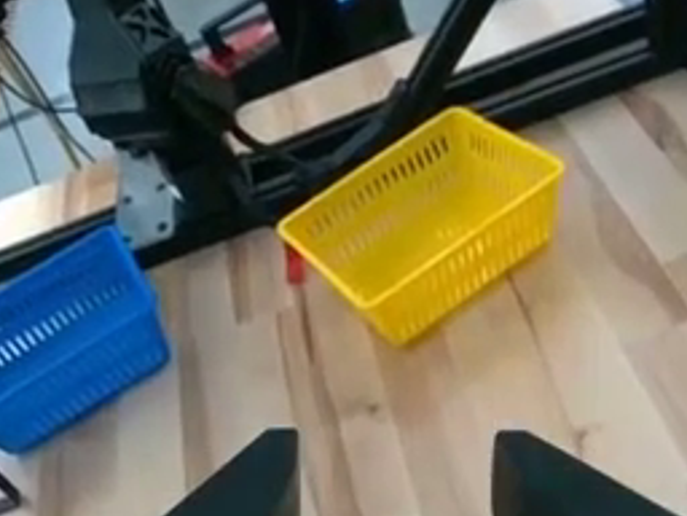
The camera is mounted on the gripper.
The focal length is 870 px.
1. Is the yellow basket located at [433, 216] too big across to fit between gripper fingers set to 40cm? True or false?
False
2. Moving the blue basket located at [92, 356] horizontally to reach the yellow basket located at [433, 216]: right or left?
Right
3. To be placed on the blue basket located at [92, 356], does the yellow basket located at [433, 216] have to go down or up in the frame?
Down
